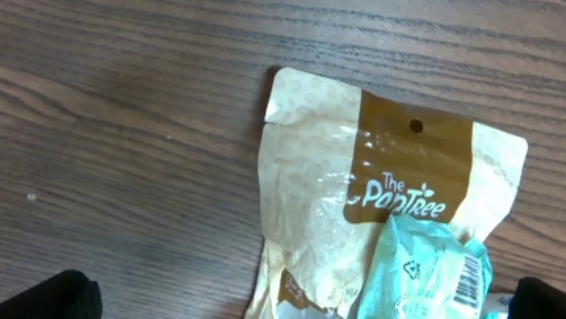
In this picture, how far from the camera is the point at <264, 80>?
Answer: I'd estimate 21.8 cm.
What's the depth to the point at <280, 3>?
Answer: It's roughly 20.9 cm from the lens.
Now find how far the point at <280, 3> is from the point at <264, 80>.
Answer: Close to 3.9 cm.
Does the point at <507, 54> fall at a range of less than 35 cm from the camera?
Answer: yep
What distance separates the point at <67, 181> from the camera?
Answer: Roughly 22.2 cm from the viewpoint.
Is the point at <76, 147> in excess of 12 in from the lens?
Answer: nope
